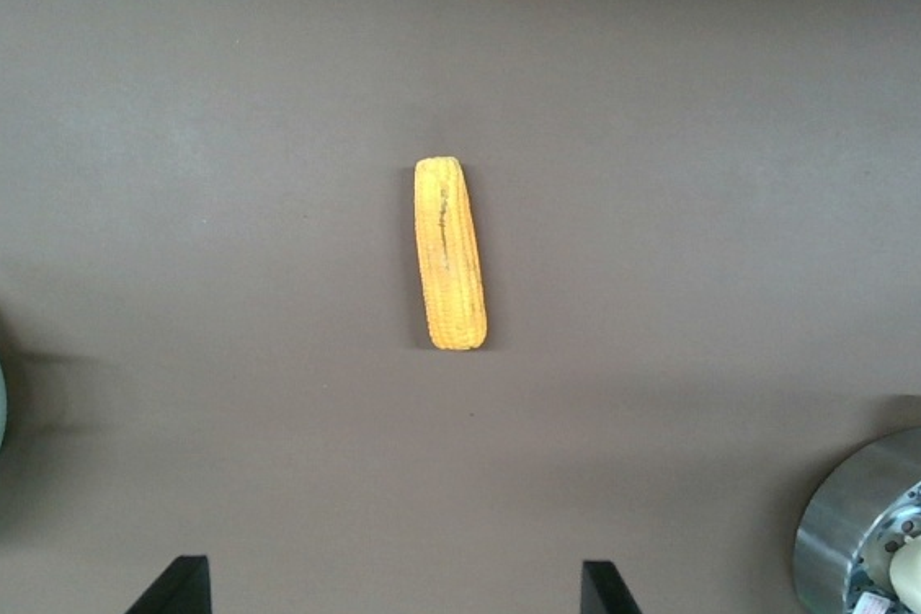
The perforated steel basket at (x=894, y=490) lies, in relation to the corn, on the right side of it in the image.
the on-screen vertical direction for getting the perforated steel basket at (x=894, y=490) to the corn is up
